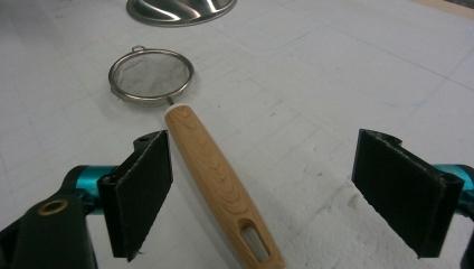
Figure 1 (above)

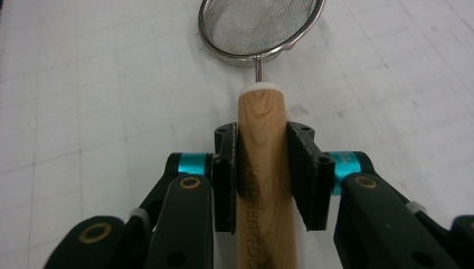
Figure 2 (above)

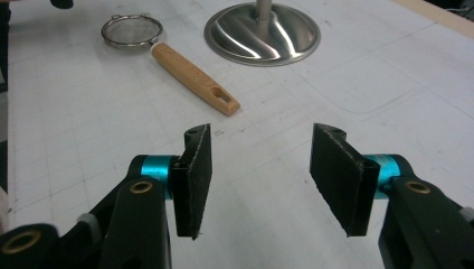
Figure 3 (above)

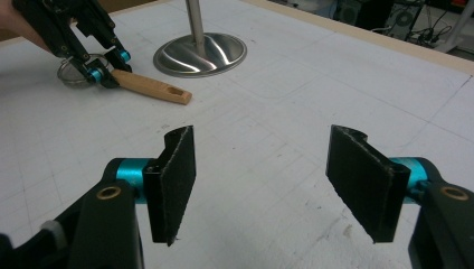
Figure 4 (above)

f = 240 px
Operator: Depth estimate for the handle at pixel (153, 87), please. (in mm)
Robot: Approx. 299 millimetres.
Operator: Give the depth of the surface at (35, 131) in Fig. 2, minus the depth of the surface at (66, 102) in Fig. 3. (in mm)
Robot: -112 millimetres.
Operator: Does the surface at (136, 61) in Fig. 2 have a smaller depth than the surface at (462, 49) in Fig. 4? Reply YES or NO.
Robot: YES.
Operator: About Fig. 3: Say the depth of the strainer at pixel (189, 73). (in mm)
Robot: Approx. 240 millimetres.
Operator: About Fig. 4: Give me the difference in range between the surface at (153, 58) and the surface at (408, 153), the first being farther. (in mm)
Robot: Approx. 157 millimetres.
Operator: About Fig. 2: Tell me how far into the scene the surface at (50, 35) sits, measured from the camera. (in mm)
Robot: Approx. 155 millimetres.
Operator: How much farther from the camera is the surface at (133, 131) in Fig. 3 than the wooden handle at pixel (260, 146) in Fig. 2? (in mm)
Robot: 132 millimetres.
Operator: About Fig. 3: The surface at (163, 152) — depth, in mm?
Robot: Approx. 206 millimetres.
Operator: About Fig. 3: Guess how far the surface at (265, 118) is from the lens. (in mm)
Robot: Approx. 226 millimetres.
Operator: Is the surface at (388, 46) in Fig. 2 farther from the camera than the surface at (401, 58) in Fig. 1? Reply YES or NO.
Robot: NO.
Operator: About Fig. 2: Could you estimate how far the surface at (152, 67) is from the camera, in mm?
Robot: Approx. 140 millimetres.
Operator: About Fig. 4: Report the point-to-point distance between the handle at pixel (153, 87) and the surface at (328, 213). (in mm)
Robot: Approx. 238 millimetres.
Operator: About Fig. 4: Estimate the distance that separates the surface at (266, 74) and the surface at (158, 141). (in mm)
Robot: Approx. 172 millimetres.
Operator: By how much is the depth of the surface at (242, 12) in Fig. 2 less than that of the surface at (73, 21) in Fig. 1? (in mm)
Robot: 160 millimetres.
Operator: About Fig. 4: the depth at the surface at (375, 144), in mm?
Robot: Approx. 234 millimetres.
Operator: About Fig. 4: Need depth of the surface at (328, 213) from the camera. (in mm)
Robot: Approx. 187 millimetres.
